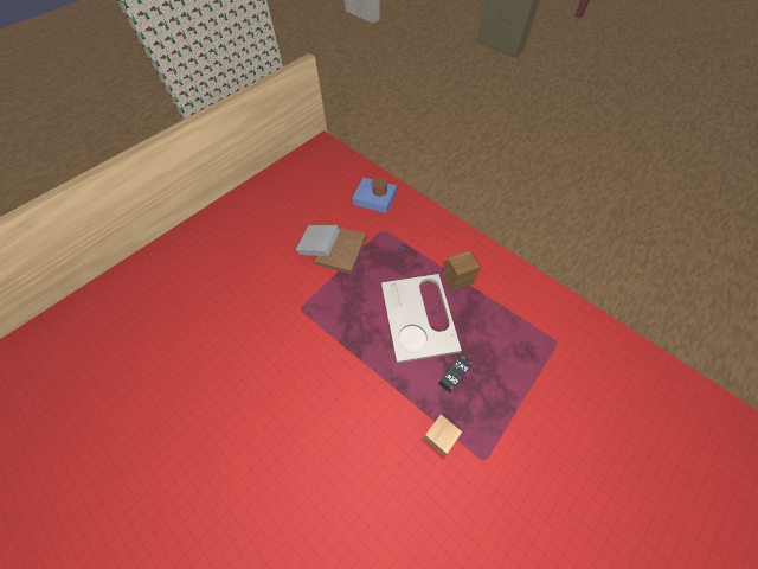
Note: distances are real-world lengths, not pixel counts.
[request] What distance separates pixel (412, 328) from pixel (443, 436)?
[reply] Roughly 20 centimeters
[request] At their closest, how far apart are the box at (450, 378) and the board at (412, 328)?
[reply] Roughly 1 centimeter
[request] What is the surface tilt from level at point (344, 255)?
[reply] Roughly 0°
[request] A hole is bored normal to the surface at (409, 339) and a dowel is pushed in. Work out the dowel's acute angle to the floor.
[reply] Roughly 89°
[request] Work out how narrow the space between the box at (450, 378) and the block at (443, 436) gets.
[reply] Roughly 5 centimeters
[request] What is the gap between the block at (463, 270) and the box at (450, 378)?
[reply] Roughly 14 centimeters
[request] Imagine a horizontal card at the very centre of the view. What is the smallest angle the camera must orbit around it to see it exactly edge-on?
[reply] Roughly 60°
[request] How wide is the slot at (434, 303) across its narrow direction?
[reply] Roughly 4 centimeters
